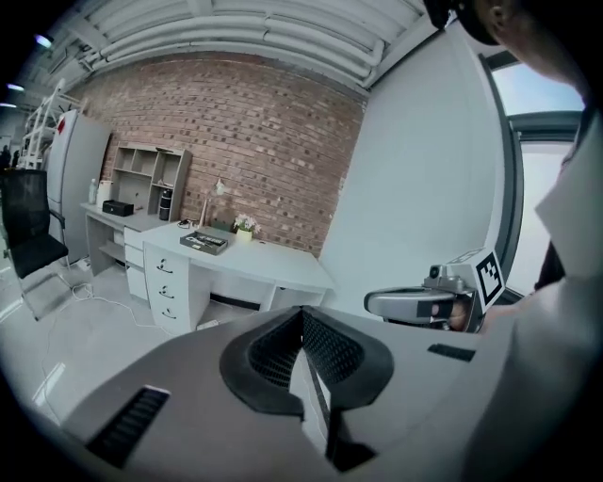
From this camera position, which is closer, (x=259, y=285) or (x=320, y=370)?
(x=320, y=370)

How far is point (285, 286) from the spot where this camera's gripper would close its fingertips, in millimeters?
720

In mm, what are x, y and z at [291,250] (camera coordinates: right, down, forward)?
(-71, 110, 1264)

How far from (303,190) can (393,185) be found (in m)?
0.730

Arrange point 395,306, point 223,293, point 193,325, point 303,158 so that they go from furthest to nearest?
point 223,293 → point 303,158 → point 193,325 → point 395,306

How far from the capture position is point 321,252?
1392mm

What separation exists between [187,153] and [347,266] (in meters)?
1.564

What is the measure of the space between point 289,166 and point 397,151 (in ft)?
2.767

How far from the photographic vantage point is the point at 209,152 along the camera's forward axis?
3.269 ft

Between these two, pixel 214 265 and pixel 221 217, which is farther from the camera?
pixel 221 217

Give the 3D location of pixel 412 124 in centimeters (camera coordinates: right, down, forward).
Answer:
(73.1, -74.2, 62.6)

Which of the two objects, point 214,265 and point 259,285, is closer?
point 214,265

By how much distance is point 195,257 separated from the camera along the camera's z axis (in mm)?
626

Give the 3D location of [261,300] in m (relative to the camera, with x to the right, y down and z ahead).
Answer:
(-0.400, 0.655, 1.398)

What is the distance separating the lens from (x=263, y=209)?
1211 mm

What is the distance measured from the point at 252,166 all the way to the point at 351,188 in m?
0.879

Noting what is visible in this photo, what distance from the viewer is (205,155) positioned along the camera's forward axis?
99.6 cm

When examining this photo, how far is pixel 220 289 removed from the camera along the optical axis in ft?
4.160

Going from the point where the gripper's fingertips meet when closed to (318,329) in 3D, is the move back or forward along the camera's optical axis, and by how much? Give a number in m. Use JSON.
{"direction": "back", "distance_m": 0.032}

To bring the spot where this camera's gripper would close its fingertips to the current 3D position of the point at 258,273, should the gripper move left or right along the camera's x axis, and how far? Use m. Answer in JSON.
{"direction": "left", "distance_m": 0.225}

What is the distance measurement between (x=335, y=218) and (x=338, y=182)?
0.357 metres

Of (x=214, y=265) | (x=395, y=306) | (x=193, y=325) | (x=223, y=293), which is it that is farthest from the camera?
(x=223, y=293)

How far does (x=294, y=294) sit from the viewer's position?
51.13 inches

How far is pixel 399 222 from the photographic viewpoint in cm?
68.4

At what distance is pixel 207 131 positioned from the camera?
3.082 feet

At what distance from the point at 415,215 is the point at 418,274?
293mm

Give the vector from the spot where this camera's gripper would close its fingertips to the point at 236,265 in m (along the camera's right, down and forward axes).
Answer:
(-0.340, 0.092, 0.603)
